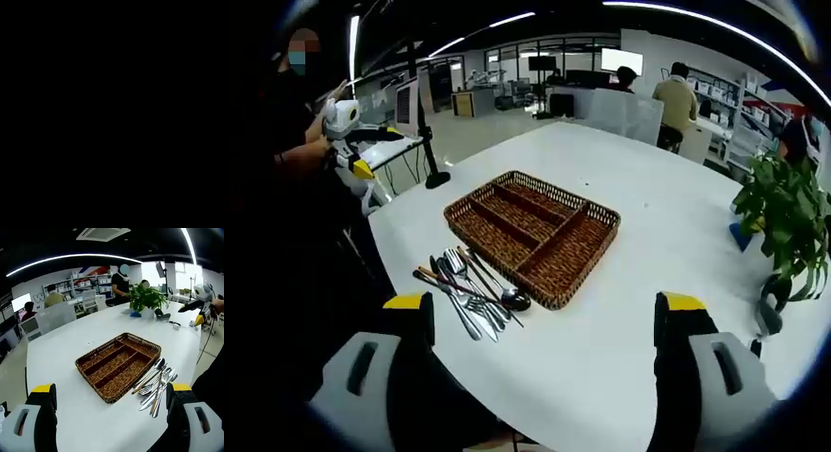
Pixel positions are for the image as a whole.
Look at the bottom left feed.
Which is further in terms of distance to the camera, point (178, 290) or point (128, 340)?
point (178, 290)

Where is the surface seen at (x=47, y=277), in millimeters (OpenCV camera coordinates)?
(-2801, -2837, 3025)

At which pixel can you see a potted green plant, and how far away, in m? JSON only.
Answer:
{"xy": [149, 299], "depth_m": 0.712}

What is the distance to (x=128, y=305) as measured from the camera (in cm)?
136.9

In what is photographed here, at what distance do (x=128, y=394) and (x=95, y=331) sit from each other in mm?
549

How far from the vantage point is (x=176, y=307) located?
1.201m

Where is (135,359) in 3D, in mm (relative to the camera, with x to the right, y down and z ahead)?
(110, 92, 445)

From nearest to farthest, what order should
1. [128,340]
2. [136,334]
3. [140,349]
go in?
[140,349] → [128,340] → [136,334]

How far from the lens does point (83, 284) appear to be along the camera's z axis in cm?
409.5

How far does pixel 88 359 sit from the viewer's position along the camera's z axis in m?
0.476

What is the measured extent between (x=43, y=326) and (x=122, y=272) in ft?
4.845

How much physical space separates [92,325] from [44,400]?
84.2cm

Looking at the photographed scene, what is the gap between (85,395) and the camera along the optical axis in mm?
325

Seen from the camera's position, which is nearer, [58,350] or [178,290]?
[58,350]

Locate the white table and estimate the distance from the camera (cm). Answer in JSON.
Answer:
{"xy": [66, 340], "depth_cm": 70.2}

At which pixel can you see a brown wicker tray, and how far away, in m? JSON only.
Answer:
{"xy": [89, 360], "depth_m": 0.477}

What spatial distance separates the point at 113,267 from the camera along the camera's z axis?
15.386 ft

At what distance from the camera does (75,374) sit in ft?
1.368

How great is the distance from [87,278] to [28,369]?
16.175ft
